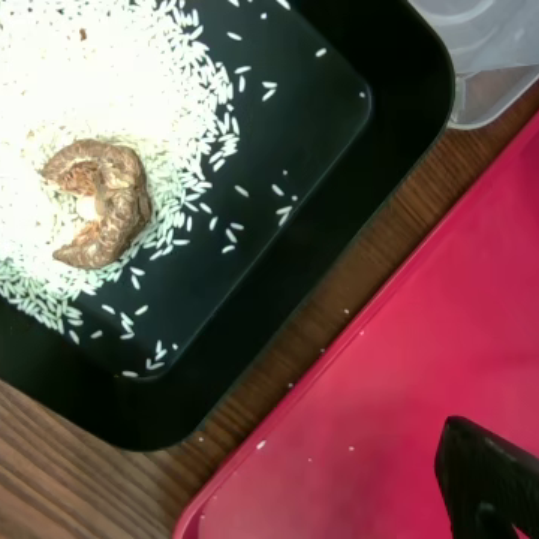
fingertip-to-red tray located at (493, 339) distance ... 20.9 centimetres
